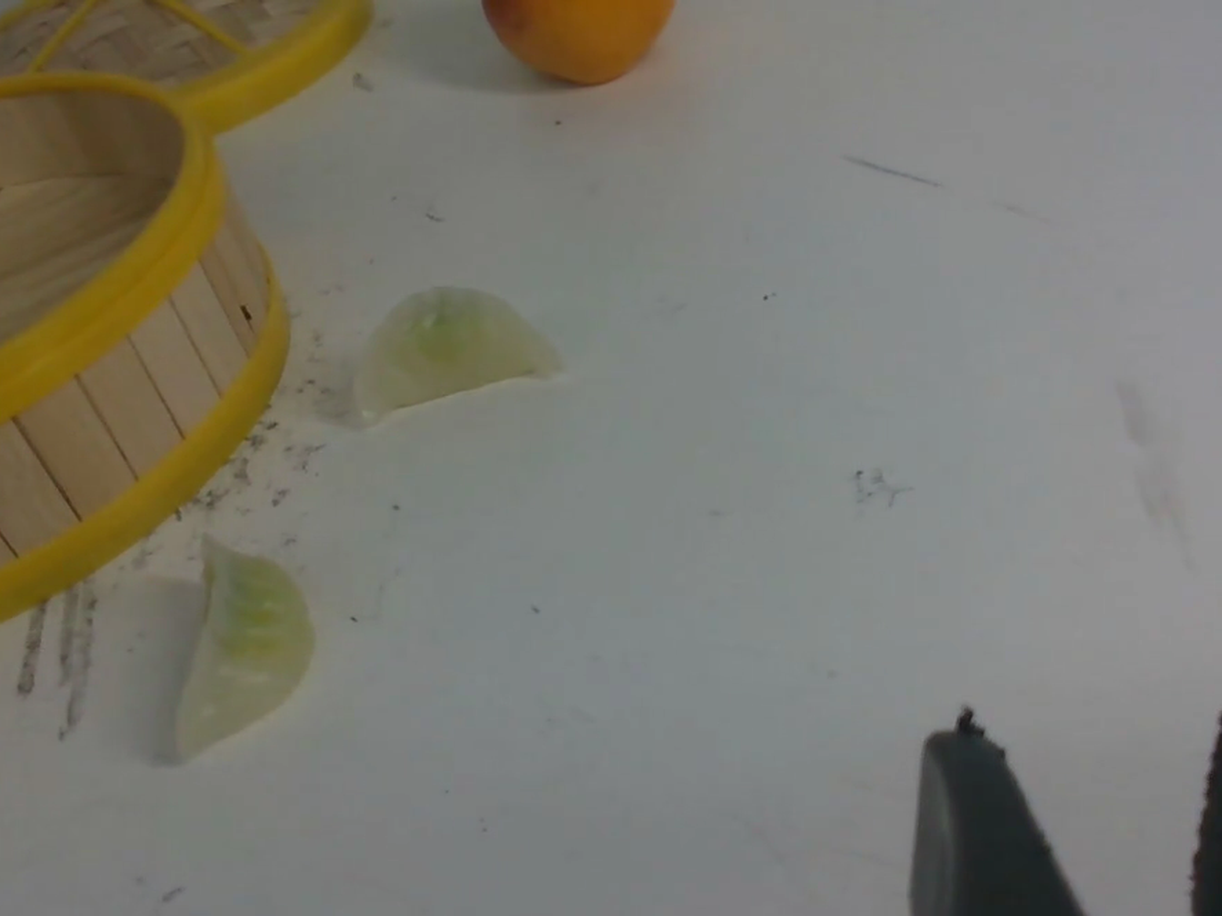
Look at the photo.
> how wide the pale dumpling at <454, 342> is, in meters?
My estimate is 0.032 meters.
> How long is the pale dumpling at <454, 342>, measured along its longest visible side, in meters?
It measures roughly 0.051 meters.
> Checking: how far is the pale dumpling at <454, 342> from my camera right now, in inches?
14.6 inches or so.
